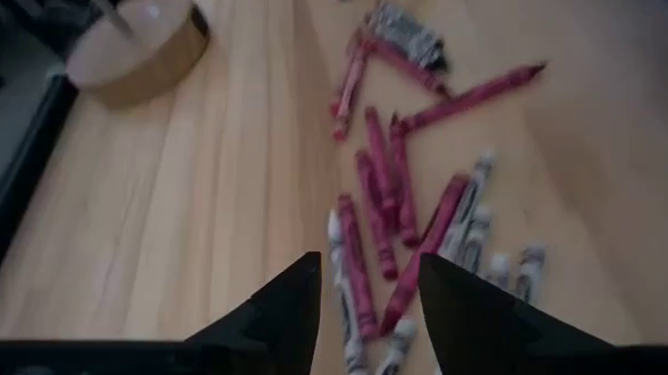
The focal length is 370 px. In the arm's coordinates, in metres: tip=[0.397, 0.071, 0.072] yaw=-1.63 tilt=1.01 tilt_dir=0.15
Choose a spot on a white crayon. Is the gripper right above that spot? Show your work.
White crayon: pixel (354, 350)
Where the gripper would land: (413, 336)
Gap right in the image ≈ -0.027 m
Gap up in the image ≈ -0.005 m
Image right, in the arm's axes = (cos(yaw), sin(yaw)) = (cos(-1.63), sin(-1.63)) = (-0.059, -0.998)
Image up, in the arm's axes = (-sin(yaw), cos(yaw)) = (0.998, -0.059)
Move = gap right × image right + gap up × image up = -0.027 × (-0.059, -0.998) + (-0.005) × (0.998, -0.059) = (-0.003, 0.027) m
Goal = tip + move = (0.397, 0.071) + (-0.003, 0.027) = (0.394, 0.098) m
Length of the move = √((-0.003)² + 0.027²) = 0.027 m
Lined up (within 0.02 m)? 0.027 ≥ 0.02, so no
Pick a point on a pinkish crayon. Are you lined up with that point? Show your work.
Pinkish crayon: pixel (364, 163)
Where the gripper would land: (413, 336)
Gap right in the image ≈ -0.016 m
Gap up in the image ≈ 0.100 m
Image right, in the arm's axes = (cos(yaw), sin(yaw)) = (cos(-1.63), sin(-1.63)) = (-0.059, -0.998)
Image up, in the arm's axes = (-sin(yaw), cos(yaw)) = (0.998, -0.059)
Move = gap right × image right + gap up × image up = -0.016 × (-0.059, -0.998) + 0.100 × (0.998, -0.059) = (0.101, 0.010) m
Goal = tip + move = (0.397, 0.071) + (0.101, 0.010) = (0.498, 0.081) m
Length of the move = √(0.101² + 0.010²) = 0.101 m
Lined up (within 0.02 m)? 0.101 ≥ 0.02, so no
